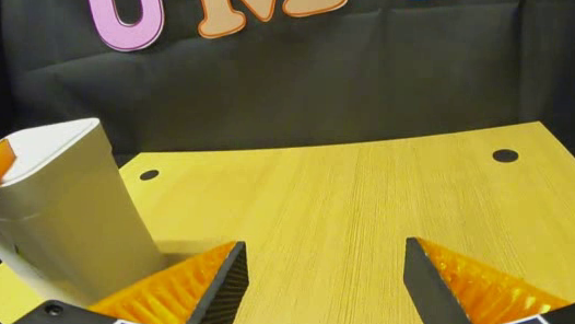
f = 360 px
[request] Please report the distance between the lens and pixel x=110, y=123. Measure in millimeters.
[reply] Maybe 981 millimeters.
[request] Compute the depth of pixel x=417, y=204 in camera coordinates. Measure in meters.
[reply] The depth is 0.568 meters.
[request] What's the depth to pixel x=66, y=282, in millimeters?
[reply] 344 millimeters from the camera.
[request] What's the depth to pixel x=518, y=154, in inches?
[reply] 24.0 inches or so.
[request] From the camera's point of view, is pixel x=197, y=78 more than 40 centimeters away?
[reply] yes
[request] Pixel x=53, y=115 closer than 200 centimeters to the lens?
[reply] yes
